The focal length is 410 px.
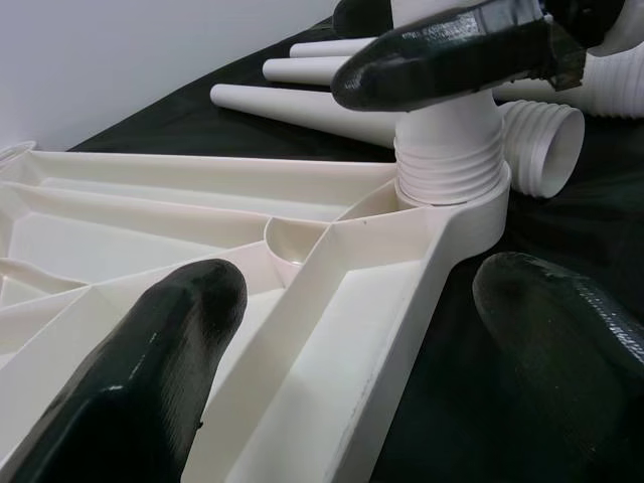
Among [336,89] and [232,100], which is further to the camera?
[232,100]

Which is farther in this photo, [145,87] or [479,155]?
[145,87]

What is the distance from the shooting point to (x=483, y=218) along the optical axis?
0.180m

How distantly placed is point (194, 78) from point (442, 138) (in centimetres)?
51.5

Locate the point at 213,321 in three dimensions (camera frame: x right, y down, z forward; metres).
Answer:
(-0.023, 0.017, 0.084)

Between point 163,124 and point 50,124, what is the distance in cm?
12.2

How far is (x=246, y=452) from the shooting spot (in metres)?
0.139

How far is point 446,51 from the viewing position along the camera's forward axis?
4.77 inches

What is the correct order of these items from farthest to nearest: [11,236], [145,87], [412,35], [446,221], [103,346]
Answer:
[145,87] → [11,236] → [446,221] → [412,35] → [103,346]

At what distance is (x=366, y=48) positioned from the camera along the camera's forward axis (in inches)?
5.29

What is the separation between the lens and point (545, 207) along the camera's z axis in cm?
21.5

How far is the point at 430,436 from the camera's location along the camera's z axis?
5.40 inches

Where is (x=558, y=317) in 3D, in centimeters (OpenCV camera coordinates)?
(4.2, 1.4, 7.4)

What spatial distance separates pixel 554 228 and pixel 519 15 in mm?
120

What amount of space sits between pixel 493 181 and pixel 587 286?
11.3 cm

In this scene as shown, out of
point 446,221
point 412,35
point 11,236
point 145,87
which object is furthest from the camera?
point 145,87

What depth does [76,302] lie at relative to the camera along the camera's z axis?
190 mm

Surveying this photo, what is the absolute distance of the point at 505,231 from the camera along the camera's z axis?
21.1 centimetres

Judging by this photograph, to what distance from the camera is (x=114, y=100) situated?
511 mm

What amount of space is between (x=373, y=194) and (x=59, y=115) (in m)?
0.444

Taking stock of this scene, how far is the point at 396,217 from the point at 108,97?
476 mm

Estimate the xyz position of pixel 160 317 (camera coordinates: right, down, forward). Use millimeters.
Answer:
(-27, 13, 68)

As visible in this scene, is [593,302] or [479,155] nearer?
[593,302]
